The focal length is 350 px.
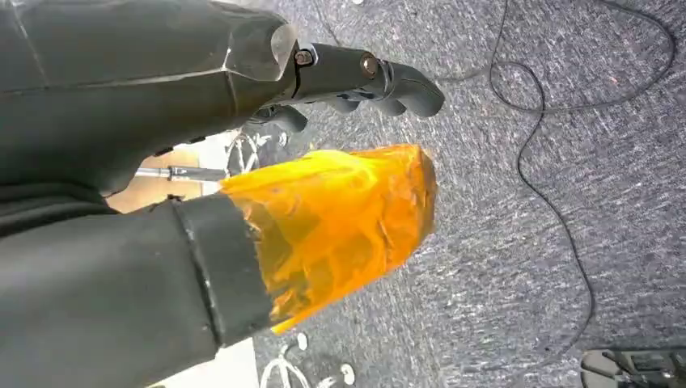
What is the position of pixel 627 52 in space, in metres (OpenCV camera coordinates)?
(0.375, -0.194, 0.461)

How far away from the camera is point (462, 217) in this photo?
0.646 meters

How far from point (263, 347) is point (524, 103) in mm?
1062

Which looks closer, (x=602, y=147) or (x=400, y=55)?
(x=602, y=147)

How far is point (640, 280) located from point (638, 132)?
0.193 m

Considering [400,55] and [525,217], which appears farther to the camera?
[400,55]

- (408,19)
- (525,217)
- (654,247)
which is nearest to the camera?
(654,247)

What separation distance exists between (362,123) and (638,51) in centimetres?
53.0

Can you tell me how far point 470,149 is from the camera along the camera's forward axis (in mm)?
639

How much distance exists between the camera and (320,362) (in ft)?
3.060

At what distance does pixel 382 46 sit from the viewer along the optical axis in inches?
31.83

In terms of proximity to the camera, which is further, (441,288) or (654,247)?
(441,288)

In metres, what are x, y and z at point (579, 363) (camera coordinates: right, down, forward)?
(0.331, 0.241, 0.491)

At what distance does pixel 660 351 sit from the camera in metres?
0.415

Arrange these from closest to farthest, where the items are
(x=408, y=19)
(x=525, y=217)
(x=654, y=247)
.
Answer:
(x=654, y=247) < (x=525, y=217) < (x=408, y=19)

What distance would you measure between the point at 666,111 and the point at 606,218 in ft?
0.494

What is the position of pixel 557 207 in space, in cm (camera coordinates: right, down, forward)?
(31.8, 1.7, 52.4)

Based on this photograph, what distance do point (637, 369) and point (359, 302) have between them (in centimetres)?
53.1

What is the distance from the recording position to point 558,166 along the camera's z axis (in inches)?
20.63

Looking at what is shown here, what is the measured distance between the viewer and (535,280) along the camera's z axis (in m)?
0.543

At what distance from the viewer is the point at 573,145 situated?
0.511 metres

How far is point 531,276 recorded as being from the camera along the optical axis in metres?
0.549

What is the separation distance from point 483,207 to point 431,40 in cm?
35.8
